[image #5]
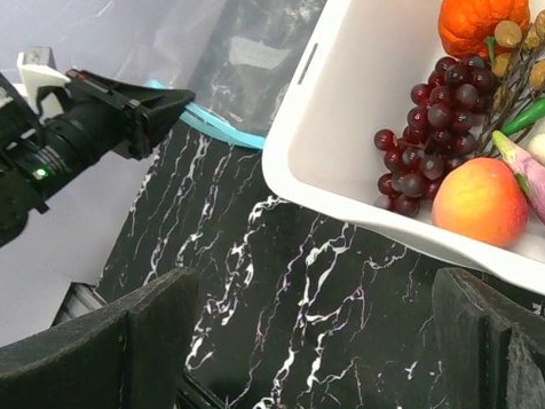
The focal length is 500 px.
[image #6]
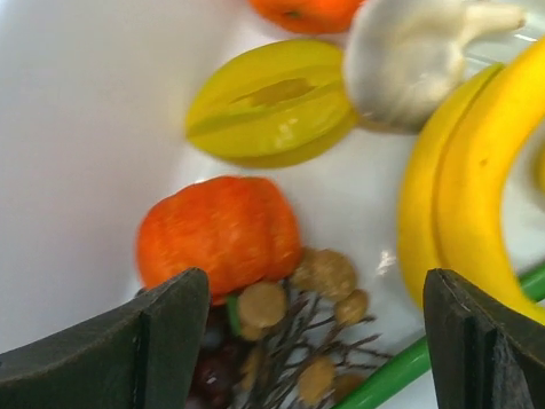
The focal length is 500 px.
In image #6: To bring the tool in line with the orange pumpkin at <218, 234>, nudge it left.
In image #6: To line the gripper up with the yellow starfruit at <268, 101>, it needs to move 2.6 cm left.
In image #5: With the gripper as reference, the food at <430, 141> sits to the right.
